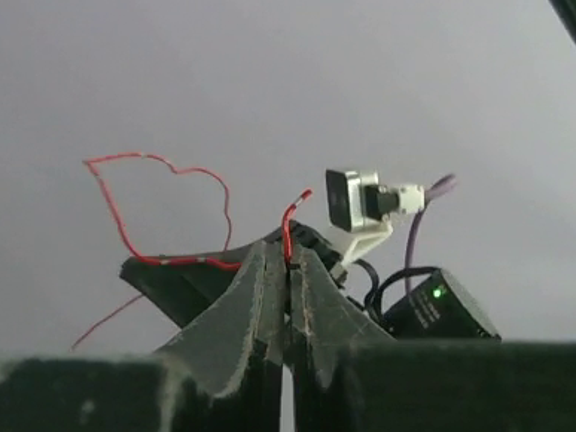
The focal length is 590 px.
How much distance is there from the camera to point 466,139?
2.456 feet

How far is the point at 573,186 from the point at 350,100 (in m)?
0.316

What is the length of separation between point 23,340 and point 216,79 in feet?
1.528

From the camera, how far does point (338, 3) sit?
0.710 metres

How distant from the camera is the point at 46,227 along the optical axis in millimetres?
801

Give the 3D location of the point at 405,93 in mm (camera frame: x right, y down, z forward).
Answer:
(150, -157, 736)

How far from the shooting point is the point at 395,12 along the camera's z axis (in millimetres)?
711

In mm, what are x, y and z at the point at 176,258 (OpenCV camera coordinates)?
(-69, 26, 367)

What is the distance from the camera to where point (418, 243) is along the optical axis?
30.95 inches

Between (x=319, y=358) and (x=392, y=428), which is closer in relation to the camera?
(x=392, y=428)

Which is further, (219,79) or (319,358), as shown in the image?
(219,79)

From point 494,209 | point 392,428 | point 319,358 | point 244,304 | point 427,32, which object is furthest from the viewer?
point 494,209

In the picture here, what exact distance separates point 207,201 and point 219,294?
429 millimetres

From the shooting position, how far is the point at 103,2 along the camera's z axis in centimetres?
71.9

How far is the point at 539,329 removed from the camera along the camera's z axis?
81.0 cm

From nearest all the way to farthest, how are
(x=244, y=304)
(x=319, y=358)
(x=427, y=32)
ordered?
1. (x=319, y=358)
2. (x=244, y=304)
3. (x=427, y=32)

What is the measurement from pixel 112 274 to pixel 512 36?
2.015 feet

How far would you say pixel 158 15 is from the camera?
721mm

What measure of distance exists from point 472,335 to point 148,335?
22.32 inches

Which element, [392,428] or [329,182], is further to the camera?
[329,182]

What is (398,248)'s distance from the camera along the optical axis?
0.787m

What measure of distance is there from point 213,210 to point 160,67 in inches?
7.82

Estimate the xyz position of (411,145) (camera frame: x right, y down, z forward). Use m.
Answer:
(0.160, -0.092, 0.753)
